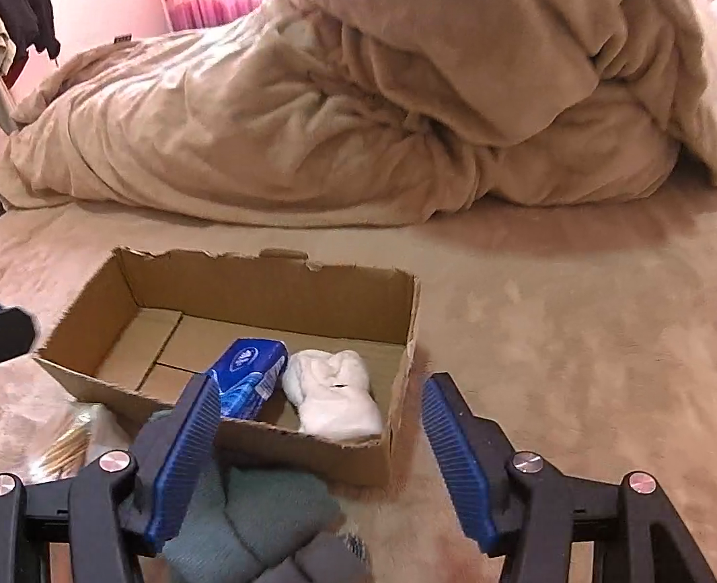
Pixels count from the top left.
Estimate how far from the lens pixel (x=184, y=77) is.

17.5 inches

Depth ordering question: pixel (x=499, y=42) in front of pixel (x=192, y=295) relative to the camera? Return a boolean.

true

Checking: how far is pixel (x=231, y=272) from my camera right now?

11.7 inches

Say which is nearer to the lens: pixel (x=290, y=242) or pixel (x=9, y=427).

pixel (x=9, y=427)

depth from camera for pixel (x=276, y=120)

15.6 inches

How far is pixel (x=276, y=120) away from pixel (x=499, y=42)?

9.3 inches

Next, the distance between pixel (x=231, y=272) and pixel (x=9, y=427).

10.2 inches

